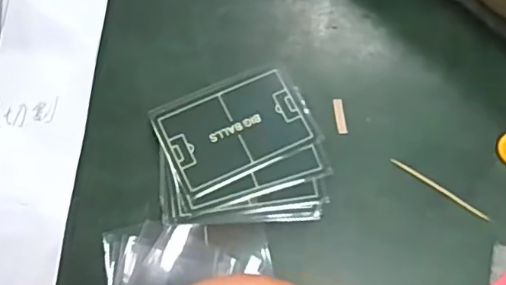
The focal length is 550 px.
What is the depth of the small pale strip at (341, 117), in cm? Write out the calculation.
Edge pixels: (336, 98), (343, 135)
True span ≈ 2.2 cm
Span in pixels = √((343 - 336)² + (135 - 98)²) = 38 px
Distance from the camera = focal length × true span / span in pixels = 550 × 2.2 / 38 = 31.8 cm
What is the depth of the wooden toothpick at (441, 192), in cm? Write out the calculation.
Edge pixels: (391, 159), (489, 221)
True span ≈ 6.9 cm
Span in pixels = √((489 - 391)² + (221 - 159)²) = 116 px
Distance from the camera = focal length × true span / span in pixels = 550 × 6.9 / 116 = 32.7 cm
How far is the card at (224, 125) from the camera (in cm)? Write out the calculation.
Edge pixels: (167, 160), (300, 99)
True span ≈ 8.6 cm
Span in pixels = √((300 - 167)² + (160 - 99)²) = 146 px
Distance from the camera = focal length × true span / span in pixels = 550 × 8.6 / 146 = 32.4 cm
